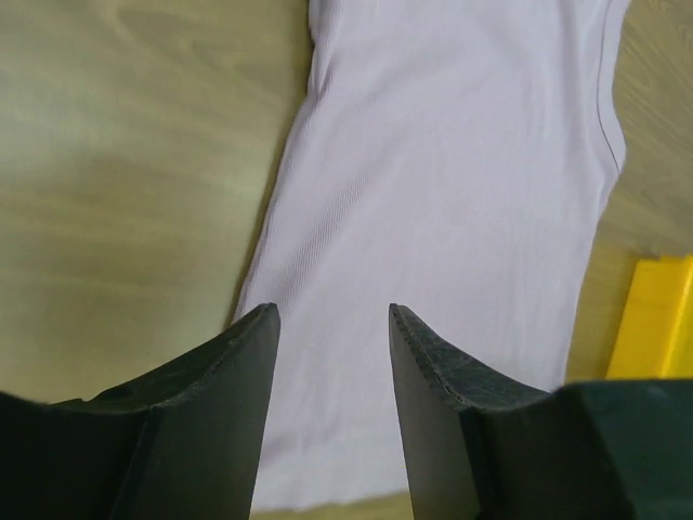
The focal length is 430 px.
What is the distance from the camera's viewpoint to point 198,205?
232 mm

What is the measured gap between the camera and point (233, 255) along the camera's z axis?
0.810ft

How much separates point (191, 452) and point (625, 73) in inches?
20.68

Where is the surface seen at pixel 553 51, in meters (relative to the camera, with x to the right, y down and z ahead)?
(0.177, -0.186, 0.363)

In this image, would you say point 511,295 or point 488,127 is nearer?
point 488,127

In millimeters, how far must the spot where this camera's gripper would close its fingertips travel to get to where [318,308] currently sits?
136

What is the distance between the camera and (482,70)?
1.061ft

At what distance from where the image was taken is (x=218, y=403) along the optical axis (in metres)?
0.084

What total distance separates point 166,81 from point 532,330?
379 millimetres

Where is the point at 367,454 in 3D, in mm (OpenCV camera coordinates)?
(14, 148, 332)

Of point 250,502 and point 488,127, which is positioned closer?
point 250,502

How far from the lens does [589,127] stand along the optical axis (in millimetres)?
411

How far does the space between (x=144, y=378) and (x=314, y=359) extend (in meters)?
0.211

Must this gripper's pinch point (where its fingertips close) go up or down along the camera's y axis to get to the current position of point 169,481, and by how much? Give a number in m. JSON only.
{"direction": "down", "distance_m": 0.017}

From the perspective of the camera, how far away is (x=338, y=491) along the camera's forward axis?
0.323 meters

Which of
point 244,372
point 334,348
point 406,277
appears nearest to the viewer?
point 244,372

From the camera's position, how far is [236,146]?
0.237m

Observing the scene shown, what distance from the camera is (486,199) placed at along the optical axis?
1.154ft

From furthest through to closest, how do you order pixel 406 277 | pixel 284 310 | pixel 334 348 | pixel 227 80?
pixel 406 277, pixel 334 348, pixel 284 310, pixel 227 80

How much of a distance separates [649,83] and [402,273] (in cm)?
37.8

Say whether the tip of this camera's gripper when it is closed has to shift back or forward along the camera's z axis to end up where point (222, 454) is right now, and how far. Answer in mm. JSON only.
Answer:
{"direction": "back", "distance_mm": 63}

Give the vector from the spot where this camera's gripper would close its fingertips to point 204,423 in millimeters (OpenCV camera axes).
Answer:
(-21, 12, -73)

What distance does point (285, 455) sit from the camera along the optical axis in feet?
0.954

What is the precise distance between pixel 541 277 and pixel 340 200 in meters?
0.243

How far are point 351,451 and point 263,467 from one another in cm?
7.2

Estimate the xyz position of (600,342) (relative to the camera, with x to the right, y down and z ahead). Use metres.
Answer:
(0.299, 0.091, 0.500)
